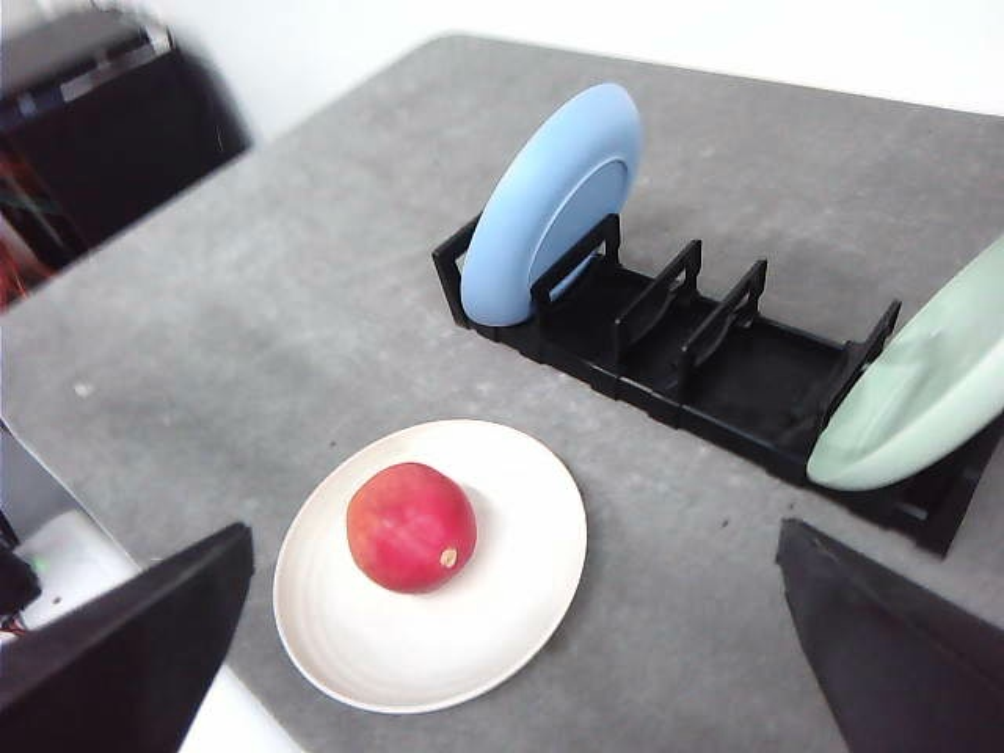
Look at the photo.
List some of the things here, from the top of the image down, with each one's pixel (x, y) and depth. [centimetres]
- blue plate: [579, 168]; 46.7 cm
- black dish rack: [750, 385]; 51.0 cm
- light green plate: [901, 430]; 32.8 cm
- red apple: [411, 527]; 42.0 cm
- white plate: [364, 645]; 43.6 cm

